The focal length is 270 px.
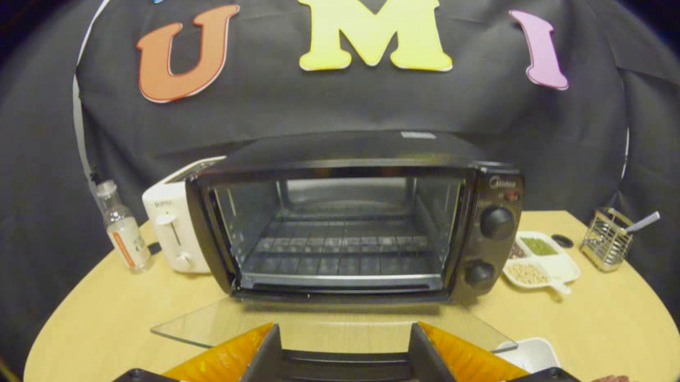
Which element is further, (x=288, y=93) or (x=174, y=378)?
(x=288, y=93)

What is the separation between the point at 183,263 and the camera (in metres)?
0.355

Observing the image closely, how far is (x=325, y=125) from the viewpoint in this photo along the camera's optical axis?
579 mm

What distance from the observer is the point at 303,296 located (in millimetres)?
279

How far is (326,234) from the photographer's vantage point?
1.303 feet

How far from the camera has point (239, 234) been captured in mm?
299

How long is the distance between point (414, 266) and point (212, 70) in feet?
2.090

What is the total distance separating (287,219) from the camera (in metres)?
0.436

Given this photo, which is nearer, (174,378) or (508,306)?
(174,378)

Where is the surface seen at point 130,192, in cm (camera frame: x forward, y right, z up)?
(59.9, -59.7, 2.8)

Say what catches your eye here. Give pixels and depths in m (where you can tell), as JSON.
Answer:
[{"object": "black toaster oven", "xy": [358, 222], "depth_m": 0.436}, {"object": "wire utensil holder", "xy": [607, 238]}, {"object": "small clear bottle", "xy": [124, 226]}, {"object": "white toaster", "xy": [174, 226], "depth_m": 0.333}, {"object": "small white dish", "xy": [532, 353], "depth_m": 0.160}]

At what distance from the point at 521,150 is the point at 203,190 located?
69.6 centimetres

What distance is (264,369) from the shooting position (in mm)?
94

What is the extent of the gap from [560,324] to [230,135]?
728mm

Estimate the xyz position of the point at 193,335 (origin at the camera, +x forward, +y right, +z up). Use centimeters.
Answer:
(24.6, -18.4, -19.2)

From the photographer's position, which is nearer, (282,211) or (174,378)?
(174,378)

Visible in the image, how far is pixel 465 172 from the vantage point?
22.2cm

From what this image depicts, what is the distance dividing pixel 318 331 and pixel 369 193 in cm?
29.8
